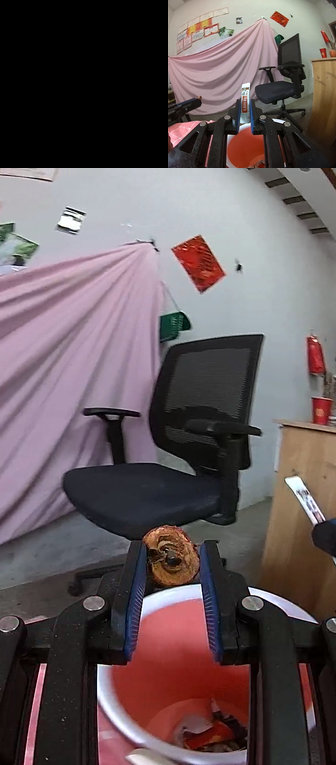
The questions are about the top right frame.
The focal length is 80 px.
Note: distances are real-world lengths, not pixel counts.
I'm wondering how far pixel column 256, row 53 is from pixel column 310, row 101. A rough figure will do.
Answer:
About 1.18 m
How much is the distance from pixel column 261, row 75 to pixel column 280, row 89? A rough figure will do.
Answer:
About 0.46 m
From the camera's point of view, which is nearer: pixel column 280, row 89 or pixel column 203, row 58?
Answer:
Pixel column 280, row 89
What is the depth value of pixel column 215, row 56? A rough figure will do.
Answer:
About 0.96 m
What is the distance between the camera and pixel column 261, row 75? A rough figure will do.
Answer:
About 1.06 m
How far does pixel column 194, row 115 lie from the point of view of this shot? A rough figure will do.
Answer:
About 1.06 m
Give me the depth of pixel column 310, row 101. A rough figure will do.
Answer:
About 1.05 m
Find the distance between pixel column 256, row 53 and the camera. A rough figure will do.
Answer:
About 1.03 m
